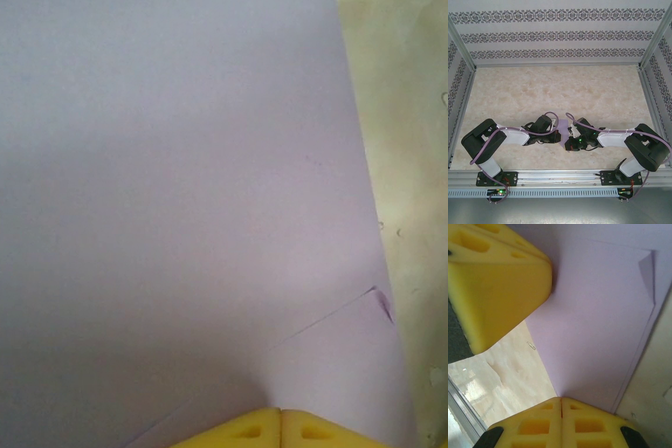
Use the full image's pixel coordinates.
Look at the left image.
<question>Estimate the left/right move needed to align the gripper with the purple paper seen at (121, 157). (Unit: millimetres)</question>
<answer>26 mm to the left</answer>
